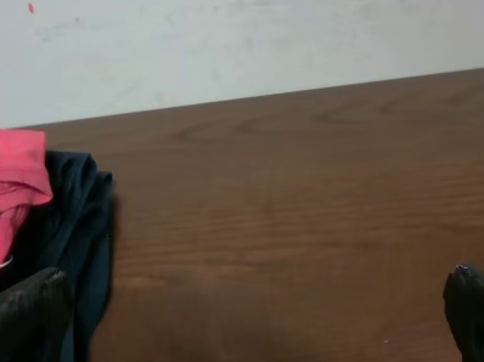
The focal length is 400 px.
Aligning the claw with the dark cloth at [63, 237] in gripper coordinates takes 14.9 cm to the left and 12.1 cm down.
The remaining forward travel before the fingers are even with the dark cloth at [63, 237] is 16.7 cm.
